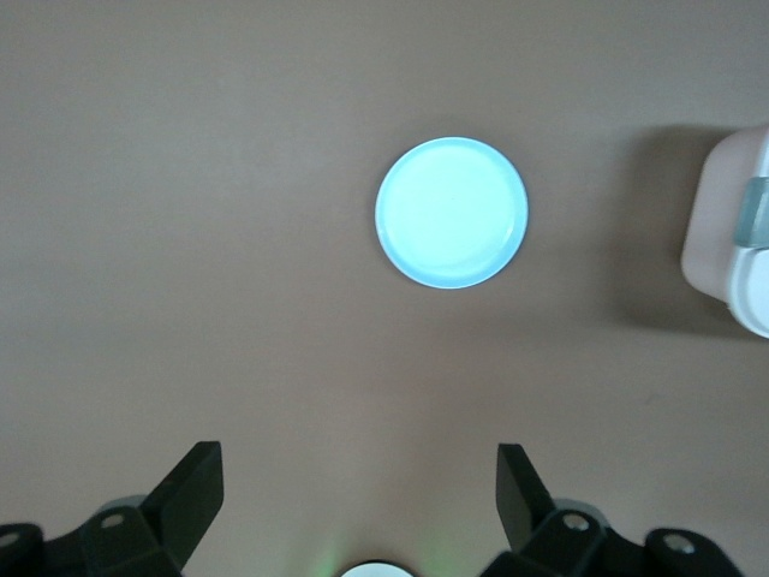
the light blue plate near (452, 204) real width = 19 centimeters
